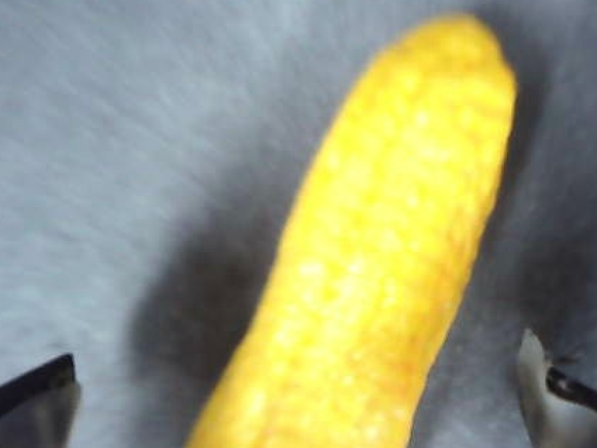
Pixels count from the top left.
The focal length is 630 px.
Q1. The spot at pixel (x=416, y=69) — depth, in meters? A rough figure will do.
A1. Approximately 0.12 meters

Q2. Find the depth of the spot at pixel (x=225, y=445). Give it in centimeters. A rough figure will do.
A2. Approximately 11 centimeters

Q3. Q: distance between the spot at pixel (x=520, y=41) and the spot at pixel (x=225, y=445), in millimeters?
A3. Approximately 101 millimeters

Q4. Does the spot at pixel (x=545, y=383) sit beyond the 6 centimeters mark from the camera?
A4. Yes

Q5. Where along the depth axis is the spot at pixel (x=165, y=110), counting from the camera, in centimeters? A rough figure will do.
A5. Approximately 14 centimeters

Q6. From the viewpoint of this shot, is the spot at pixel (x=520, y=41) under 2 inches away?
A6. No

